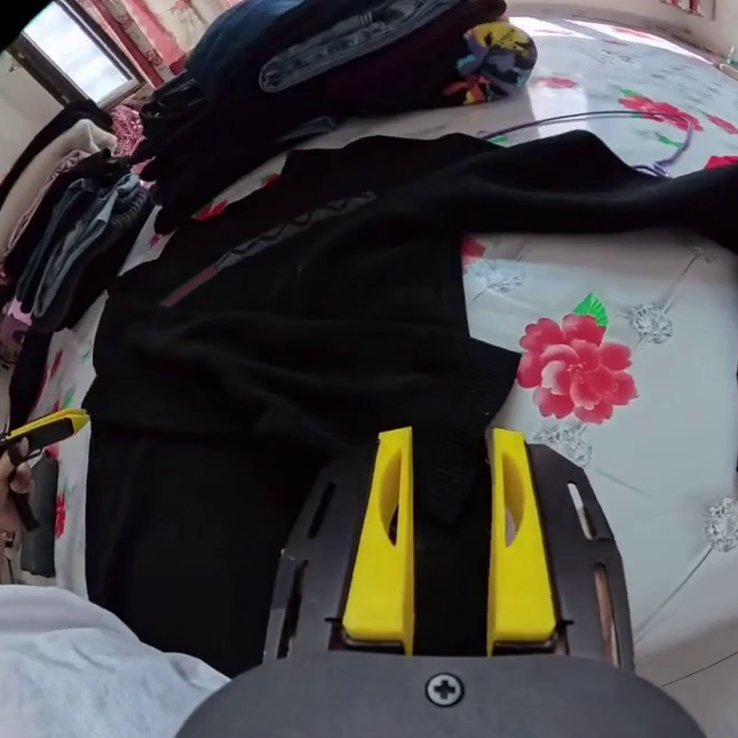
- Based on this photo, what's the distance between the spot at pixel (x=624, y=541) and the shirt located at (x=339, y=317)? Answer in a sentence.
- The spot at pixel (x=624, y=541) and the shirt located at (x=339, y=317) are 25.3 cm apart.
- How far into the scene is the spot at pixel (x=493, y=709), counting from the camera? Tell me briefly.
- The depth of the spot at pixel (x=493, y=709) is 2.8 cm.
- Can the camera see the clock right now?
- no
